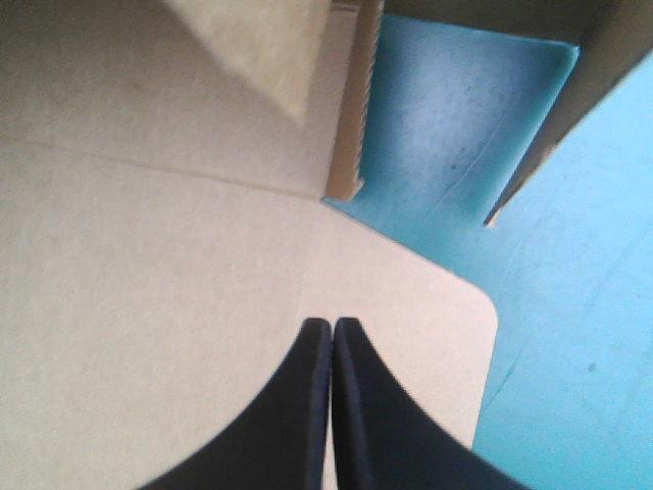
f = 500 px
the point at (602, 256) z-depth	23.8 cm.
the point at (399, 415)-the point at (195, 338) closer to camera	The point at (399, 415).
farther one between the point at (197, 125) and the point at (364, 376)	The point at (197, 125).
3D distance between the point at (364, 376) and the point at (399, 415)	1.3 cm.
